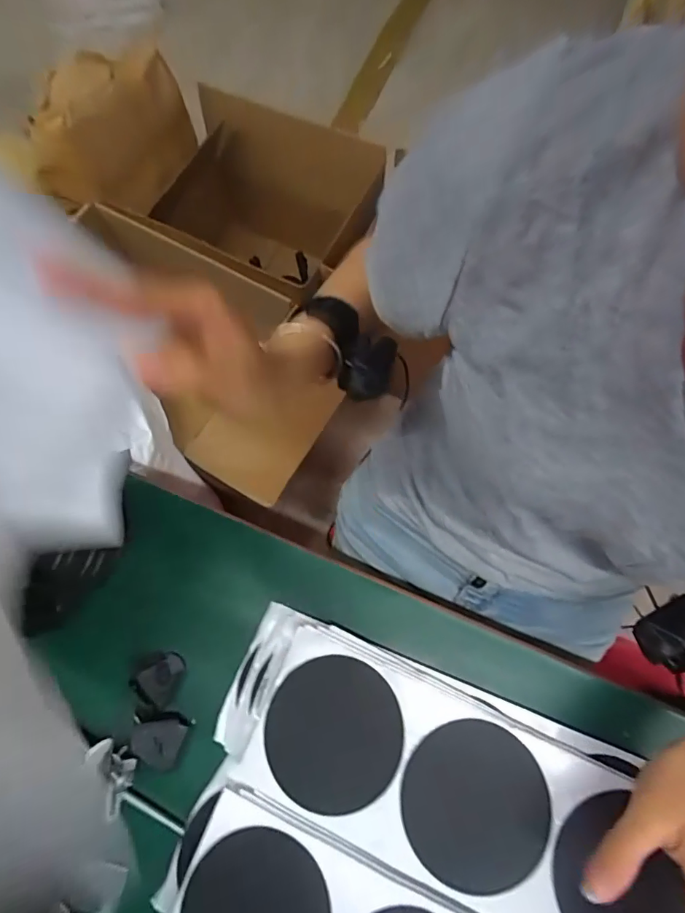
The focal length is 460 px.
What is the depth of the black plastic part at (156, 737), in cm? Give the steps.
Opposite edges: (175, 711), (149, 767)
Physical span ≈ 4.6 cm
Span in the image = √((175 - 149)² + (767 - 711)²) = 62 px
Depth = focal length × physical span / span in the image = 460 × 4.6 / 62 = 34.1 cm
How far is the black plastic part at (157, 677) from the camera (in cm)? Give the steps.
Opposite edges: (157, 651), (157, 710)
Physical span ≈ 4.7 cm
Span in the image = 710 - 651 = 59 px
Depth = focal length × physical span / span in the image = 460 × 4.7 / 59 = 36.6 cm
